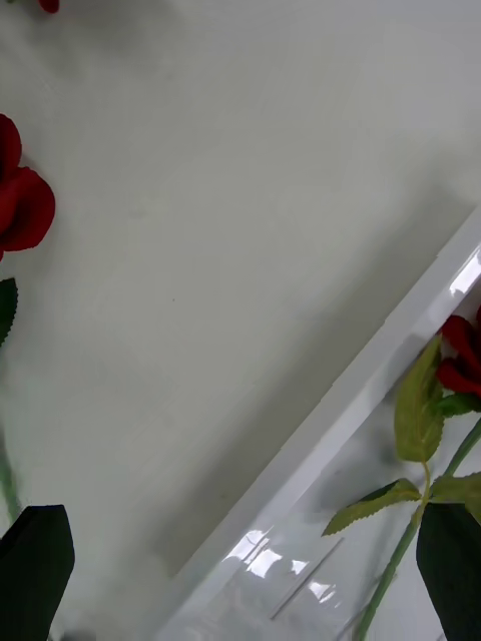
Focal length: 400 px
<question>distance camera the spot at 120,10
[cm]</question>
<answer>It's roughly 18.6 centimetres from the lens.</answer>
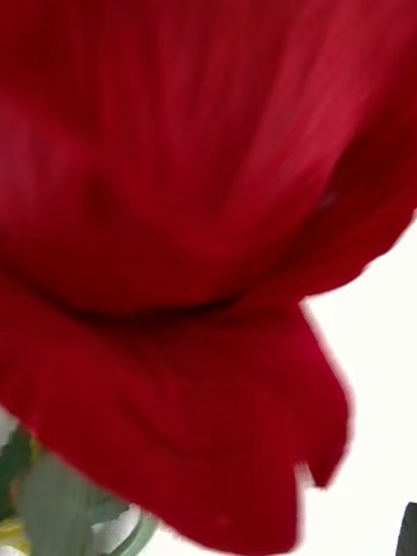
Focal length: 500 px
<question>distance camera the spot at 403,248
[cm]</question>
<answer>It's roughly 11.5 centimetres from the lens.</answer>
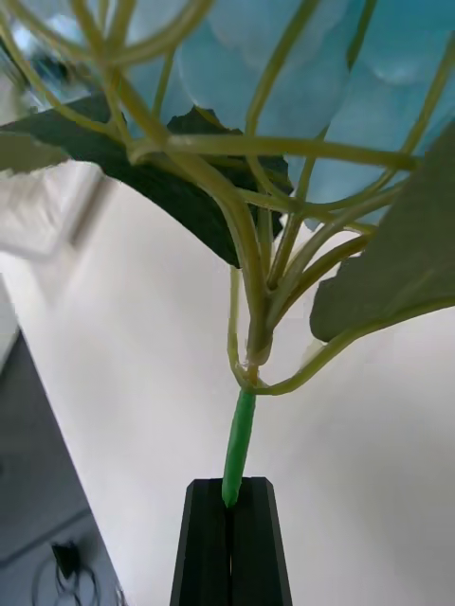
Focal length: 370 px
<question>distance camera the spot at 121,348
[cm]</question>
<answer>It's roughly 44.1 centimetres from the lens.</answer>
